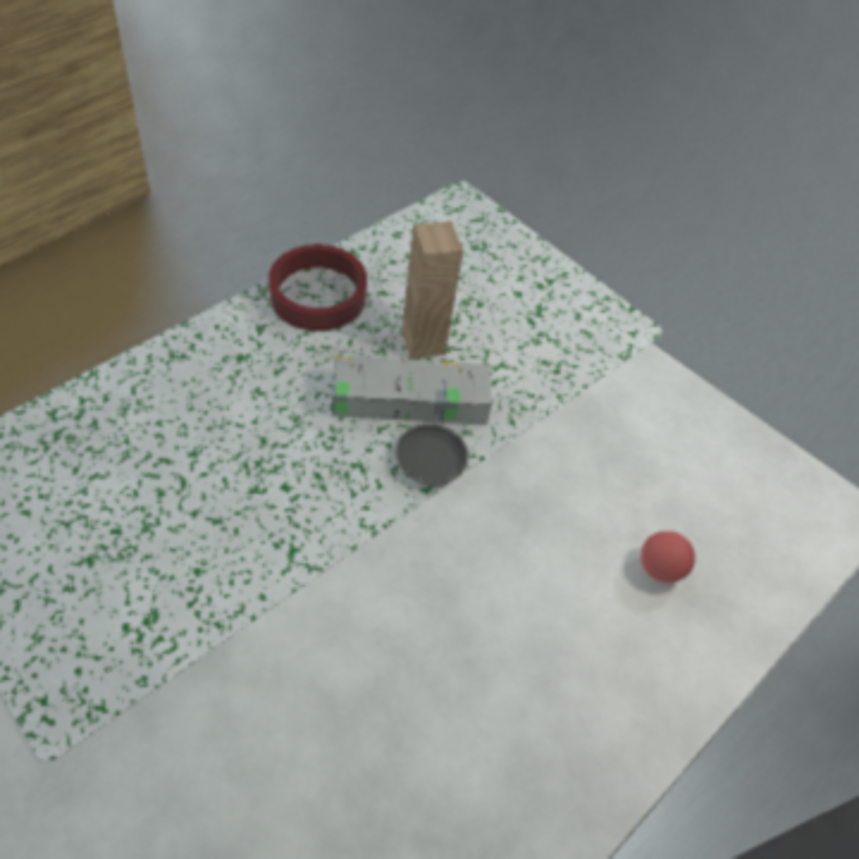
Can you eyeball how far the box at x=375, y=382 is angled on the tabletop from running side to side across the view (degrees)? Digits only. 0
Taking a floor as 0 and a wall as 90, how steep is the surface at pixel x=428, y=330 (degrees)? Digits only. 90
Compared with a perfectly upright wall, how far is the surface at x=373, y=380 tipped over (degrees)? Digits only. 90
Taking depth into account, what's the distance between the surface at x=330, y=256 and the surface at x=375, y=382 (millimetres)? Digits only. 171
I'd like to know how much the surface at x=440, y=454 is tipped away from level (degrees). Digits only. 1
